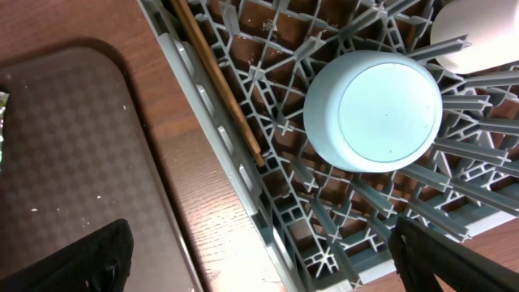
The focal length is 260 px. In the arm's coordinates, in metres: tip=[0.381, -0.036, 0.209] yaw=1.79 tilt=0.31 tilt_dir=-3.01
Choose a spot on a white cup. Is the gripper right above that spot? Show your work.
White cup: at (371, 112)
Where the gripper would land: (252, 156)
Error right in the picture ≈ 0.096 m
Error up in the picture ≈ 0.047 m
Picture right, in the arm's axes = (cos(yaw), sin(yaw)) = (cos(1.79), sin(1.79)) = (-0.217, 0.976)
Picture up, in the arm's axes = (-sin(yaw), cos(yaw)) = (-0.976, -0.217)
Move = error right × picture right + error up × picture up = 0.096 × (-0.217, 0.976) + 0.047 × (-0.976, -0.217) = (-0.067, 0.083) m
New position = tip + move = (0.381, -0.036) + (-0.067, 0.083) = (0.314, 0.047) m
Distance to move = √((-0.067)² + 0.083²) = 0.107 m
Lined up (within 0.02 m)? 0.107 ≥ 0.02, so no
